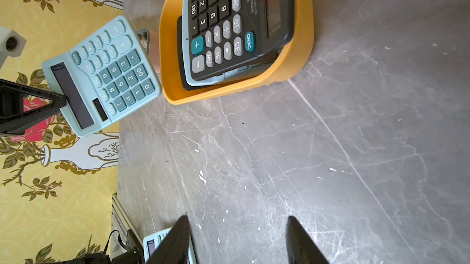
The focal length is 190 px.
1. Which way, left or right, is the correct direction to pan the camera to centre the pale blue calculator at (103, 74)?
Left.
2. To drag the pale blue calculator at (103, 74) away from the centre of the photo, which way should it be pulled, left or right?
Left.
